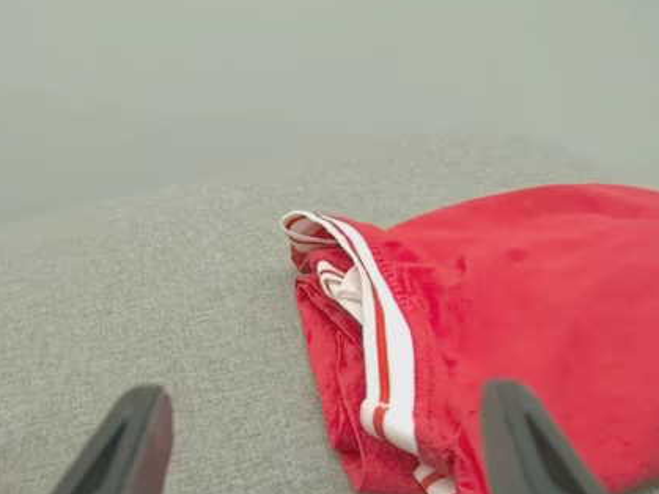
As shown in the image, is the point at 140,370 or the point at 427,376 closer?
the point at 427,376

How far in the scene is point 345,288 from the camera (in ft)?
0.98

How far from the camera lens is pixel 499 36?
861 mm

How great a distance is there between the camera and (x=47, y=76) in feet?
2.48

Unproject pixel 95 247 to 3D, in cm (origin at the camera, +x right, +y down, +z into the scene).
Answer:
(-12.7, 0.1, 41.7)

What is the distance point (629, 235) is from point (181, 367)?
0.616 feet

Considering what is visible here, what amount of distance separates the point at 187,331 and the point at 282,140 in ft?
1.75

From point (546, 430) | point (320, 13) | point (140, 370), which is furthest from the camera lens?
point (320, 13)

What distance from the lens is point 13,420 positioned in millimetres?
282

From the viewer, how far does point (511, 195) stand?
0.36 m

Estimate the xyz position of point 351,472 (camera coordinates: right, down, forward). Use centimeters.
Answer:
(0.7, 7.3, 24.4)

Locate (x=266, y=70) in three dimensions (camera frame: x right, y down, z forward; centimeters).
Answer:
(-6.5, -17.6, 80.8)

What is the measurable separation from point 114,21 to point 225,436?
0.58 meters

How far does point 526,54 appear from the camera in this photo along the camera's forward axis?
2.881ft

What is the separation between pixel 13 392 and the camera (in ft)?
0.98

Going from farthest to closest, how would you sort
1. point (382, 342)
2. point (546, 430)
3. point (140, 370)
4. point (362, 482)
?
1. point (140, 370)
2. point (382, 342)
3. point (362, 482)
4. point (546, 430)

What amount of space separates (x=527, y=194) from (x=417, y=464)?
167 millimetres

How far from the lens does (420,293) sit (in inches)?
11.68

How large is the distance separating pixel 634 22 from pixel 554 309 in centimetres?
72.2

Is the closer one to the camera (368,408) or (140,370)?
(368,408)

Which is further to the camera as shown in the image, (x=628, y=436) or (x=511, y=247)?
(x=511, y=247)

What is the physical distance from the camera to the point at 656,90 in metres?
0.94

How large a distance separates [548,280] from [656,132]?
30.00 inches
